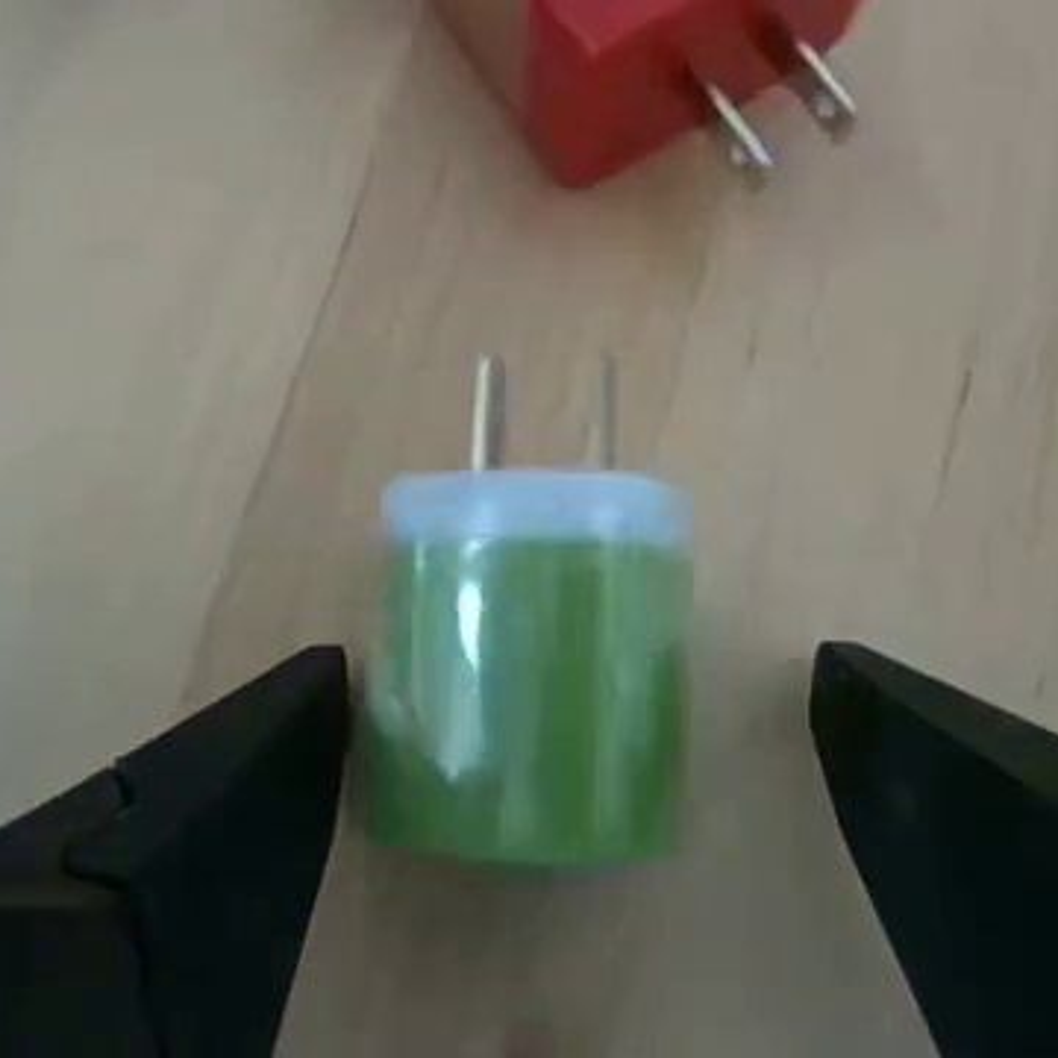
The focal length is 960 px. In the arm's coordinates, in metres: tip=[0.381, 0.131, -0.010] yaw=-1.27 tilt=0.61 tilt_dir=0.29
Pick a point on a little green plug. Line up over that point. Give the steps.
Little green plug: pixel (530, 662)
Where the gripper would land: (593, 689)
Gap right in the picture ≈ -0.008 m
Gap up in the picture ≈ 0.001 m
Picture right, in the arm's axes = (cos(yaw), sin(yaw)) = (cos(-1.27), sin(-1.27)) = (0.296, -0.955)
Picture up, in the arm's axes = (-sin(yaw), cos(yaw)) = (0.955, 0.296)
Move = gap right · picture right + gap up · picture up = -0.008 · (0.296, -0.955) + 0.001 · (0.955, 0.296) = (-0.001, 0.008) m
Goal = tip + move = (0.381, 0.131) + (-0.001, 0.008) = (0.380, 0.139) m
Length of the move = √((-0.001)² + 0.008²) = 0.008 m
Lined up before moving (within 0.02 m)? 0.008 < 0.02, so yes
